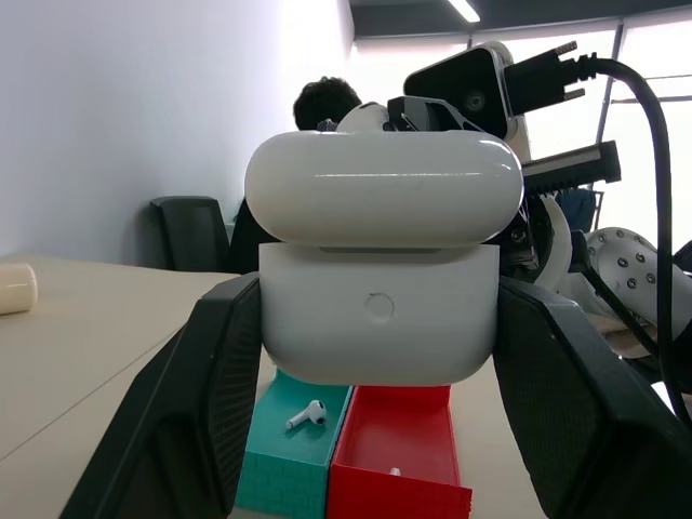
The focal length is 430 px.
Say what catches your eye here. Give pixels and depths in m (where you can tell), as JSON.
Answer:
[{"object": "teal tray", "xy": [285, 471], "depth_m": 0.236}, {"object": "white case", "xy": [378, 270], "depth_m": 0.088}, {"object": "person", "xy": [323, 102]}]

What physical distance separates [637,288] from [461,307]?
23.0 cm

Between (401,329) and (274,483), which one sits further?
(274,483)

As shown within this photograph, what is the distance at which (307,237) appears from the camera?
83 mm

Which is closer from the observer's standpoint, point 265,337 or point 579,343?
point 579,343

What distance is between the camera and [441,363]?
8.6 cm

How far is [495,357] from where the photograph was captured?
91 millimetres

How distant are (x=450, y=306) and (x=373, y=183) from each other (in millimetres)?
29

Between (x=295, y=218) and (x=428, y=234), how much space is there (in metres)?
0.026

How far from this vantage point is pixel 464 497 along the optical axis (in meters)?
0.205

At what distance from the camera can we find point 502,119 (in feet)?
0.561

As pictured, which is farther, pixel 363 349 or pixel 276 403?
pixel 276 403

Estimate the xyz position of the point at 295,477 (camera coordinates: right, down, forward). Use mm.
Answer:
(-27, 120, 234)

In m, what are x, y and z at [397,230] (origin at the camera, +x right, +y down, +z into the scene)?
(0.010, -0.006, 0.082)

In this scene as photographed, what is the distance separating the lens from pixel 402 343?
8.6 centimetres

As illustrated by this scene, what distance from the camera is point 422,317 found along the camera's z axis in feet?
0.279

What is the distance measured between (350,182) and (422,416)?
11.82 inches

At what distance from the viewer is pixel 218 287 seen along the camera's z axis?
0.289 ft
